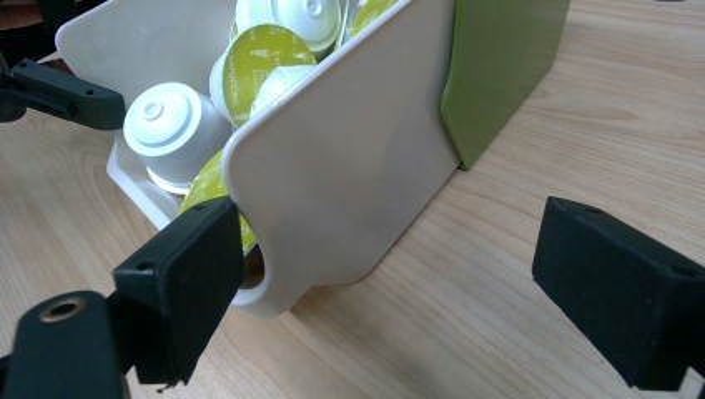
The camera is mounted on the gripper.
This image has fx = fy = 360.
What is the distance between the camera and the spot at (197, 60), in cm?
roughly 19.3 cm

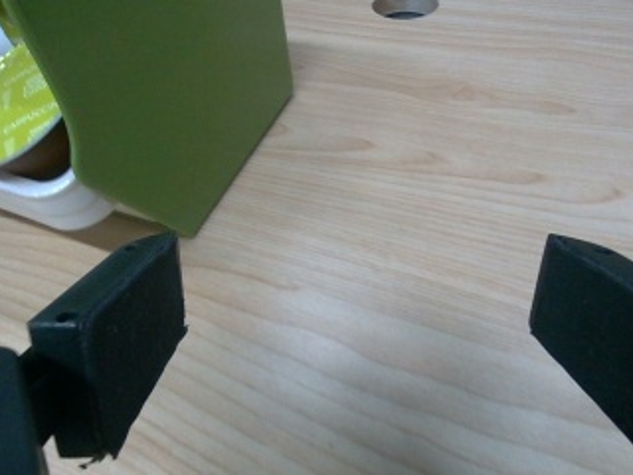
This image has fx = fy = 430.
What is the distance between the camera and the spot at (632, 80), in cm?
roughly 24.3 cm

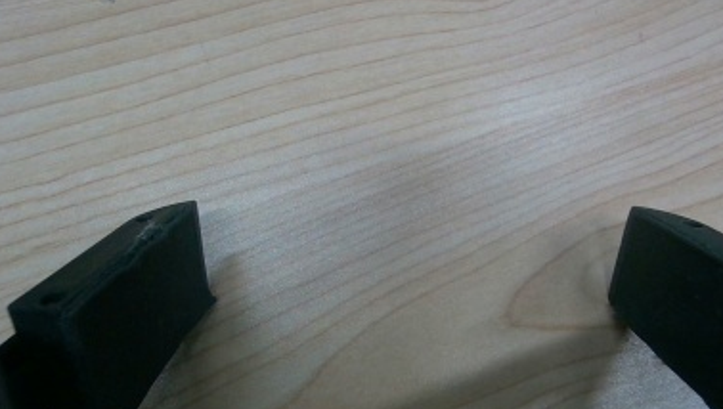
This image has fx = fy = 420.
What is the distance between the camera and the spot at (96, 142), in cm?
roughly 11.4 cm

